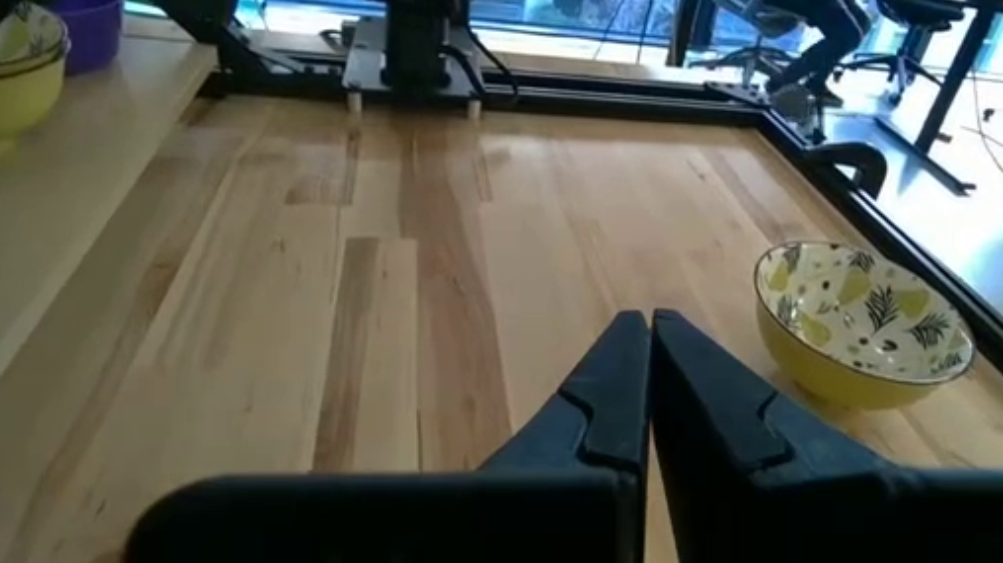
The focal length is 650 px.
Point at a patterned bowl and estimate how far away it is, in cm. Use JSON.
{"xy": [867, 340], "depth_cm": 39.3}
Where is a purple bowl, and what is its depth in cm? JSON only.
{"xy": [91, 6], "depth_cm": 45.5}
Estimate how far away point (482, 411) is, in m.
0.316
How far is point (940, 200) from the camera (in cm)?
273.1
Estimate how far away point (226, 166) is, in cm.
46.0
